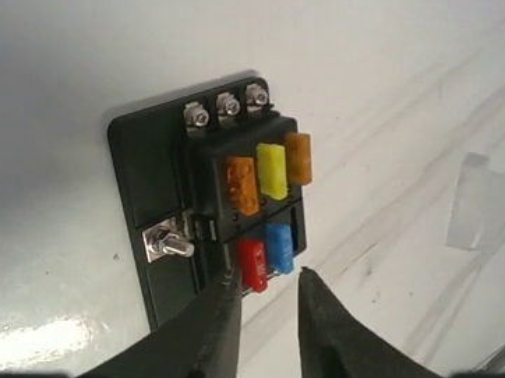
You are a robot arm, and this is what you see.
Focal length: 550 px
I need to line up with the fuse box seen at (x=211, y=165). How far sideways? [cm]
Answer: Left: 1.2 cm
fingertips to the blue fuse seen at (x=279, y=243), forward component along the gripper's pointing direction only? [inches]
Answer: 1.3 in
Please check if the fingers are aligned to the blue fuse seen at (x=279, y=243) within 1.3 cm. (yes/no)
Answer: No
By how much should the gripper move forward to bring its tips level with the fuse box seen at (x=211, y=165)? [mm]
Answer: 40 mm
